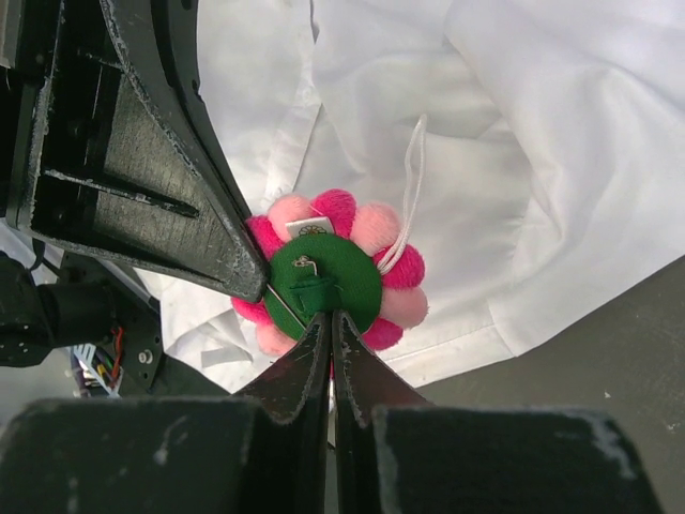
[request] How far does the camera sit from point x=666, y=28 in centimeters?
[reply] Approx. 20.3 cm
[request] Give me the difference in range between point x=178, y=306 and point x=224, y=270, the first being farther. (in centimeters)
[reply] Approx. 20.6 cm
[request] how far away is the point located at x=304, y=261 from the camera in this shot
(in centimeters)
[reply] Approx. 14.1 cm
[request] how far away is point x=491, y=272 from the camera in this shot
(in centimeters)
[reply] Approx. 22.7 cm
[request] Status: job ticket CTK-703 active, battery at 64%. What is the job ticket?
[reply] The job ticket is CTK-703.
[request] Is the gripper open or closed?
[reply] Mostly closed, at the green piece
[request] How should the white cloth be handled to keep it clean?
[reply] With clean, dry grippers
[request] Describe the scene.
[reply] A black gripper is at a round, flower-like item with a green center and pink petals, which has a white cord loop. Beneath it is a rumpled white cloth on a grey surface. Some wires and dark mechanical parts show at the left.
